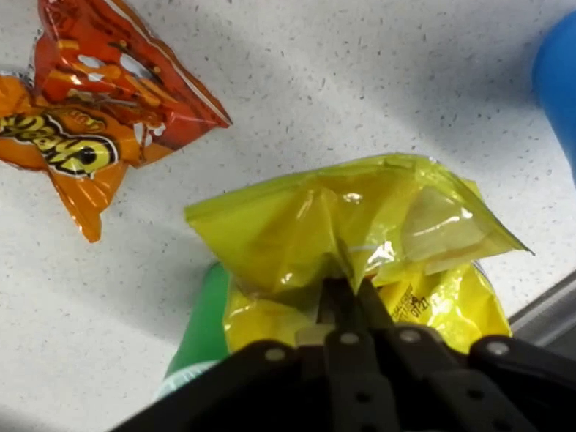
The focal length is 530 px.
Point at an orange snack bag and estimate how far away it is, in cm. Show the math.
Pixel: (116, 107)
Opposite edges: (5, 161), (151, 34)
Size in pixels = √((151 - 5)² + (161 - 34)²) = 194 px
True size ≈ 9.8 cm
Distance from the camera = focal length · true size / size in pixels = 530 · 9.8 / 194 = 26.8 cm
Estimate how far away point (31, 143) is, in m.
0.27
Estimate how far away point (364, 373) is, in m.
0.11
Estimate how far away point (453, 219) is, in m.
0.16
